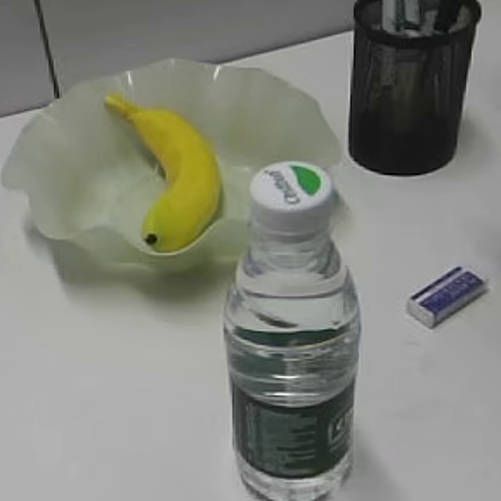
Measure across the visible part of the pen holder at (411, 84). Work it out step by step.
Real size ≈ 7.5 cm
Edges: (350, 78), (465, 84)
Size in the image = √((465 - 350)² + (84 - 78)²) = 115 px
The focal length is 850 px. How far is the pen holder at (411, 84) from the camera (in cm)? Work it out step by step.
Depth = focal length · real size / size in the image = 850 · 7.5 / 115 = 55.4 cm
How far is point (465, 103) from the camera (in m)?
0.659
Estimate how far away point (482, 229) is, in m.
0.553
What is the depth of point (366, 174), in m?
0.606
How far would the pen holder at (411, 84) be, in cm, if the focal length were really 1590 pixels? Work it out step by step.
Depth = focal length · real size / size in the image = 1590 · 7.5 / 115 = 103.7 cm
